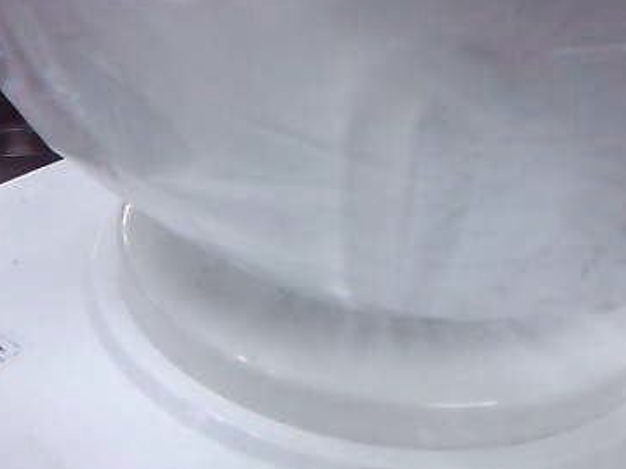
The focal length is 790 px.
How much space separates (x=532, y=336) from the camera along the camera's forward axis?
0.227 metres

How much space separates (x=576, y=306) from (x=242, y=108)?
92 millimetres

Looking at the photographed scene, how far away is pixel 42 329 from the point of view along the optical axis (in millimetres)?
248

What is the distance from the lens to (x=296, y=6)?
0.435 feet

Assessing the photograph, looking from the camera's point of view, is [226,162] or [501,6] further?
[226,162]

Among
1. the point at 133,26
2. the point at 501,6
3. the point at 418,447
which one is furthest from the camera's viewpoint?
the point at 418,447

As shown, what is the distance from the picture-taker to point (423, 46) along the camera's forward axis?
0.132m

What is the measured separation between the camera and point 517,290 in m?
0.176

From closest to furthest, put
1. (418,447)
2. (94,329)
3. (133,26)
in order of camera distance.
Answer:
(133,26) < (418,447) < (94,329)

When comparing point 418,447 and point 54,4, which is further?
point 418,447

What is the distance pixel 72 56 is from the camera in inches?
6.36

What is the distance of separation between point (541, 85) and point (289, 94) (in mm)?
44

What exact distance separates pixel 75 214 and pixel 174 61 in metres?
0.172

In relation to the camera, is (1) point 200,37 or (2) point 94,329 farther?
(2) point 94,329

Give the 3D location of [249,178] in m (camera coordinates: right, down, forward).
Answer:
(-0.012, -0.011, 0.158)

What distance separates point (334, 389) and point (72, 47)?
10.6cm

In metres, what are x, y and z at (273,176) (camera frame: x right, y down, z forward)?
(-0.008, -0.011, 0.156)

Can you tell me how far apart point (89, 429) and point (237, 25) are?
0.126m

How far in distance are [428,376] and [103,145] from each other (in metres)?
0.103

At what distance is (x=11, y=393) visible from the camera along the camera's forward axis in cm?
22.4

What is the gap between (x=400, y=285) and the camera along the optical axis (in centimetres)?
18.1

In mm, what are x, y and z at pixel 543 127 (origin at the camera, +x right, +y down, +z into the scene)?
(41, -19, 139)

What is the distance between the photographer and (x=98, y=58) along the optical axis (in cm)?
15.7
